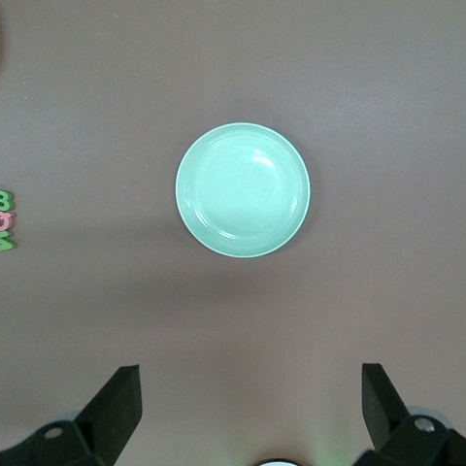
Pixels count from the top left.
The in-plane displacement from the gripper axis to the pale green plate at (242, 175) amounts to 3.6 cm left and 10.2 cm up.
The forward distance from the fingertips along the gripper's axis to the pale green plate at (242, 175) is 42.1 cm.
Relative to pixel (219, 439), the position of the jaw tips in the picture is higher.
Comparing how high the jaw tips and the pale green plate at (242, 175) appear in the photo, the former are lower.
